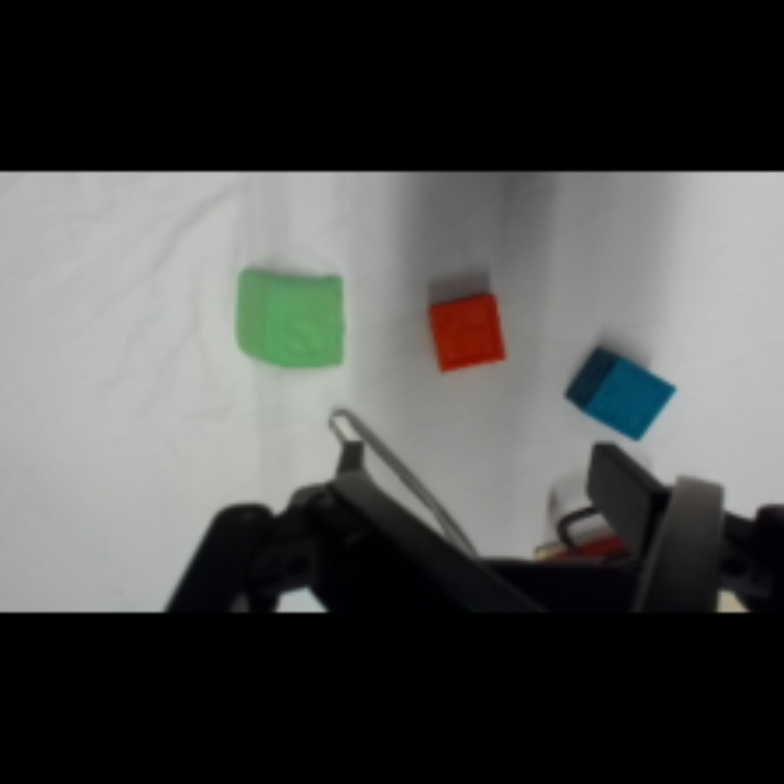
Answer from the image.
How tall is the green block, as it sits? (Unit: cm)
I'd say 4.7 cm.
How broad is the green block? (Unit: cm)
9.4 cm or so.
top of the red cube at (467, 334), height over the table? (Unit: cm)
Its top is 5.2 cm up.
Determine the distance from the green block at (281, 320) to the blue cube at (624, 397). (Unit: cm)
Approximately 30.5 cm.
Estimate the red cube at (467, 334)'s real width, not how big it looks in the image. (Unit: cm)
Something like 5.6 cm.
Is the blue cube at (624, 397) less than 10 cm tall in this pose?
Yes.
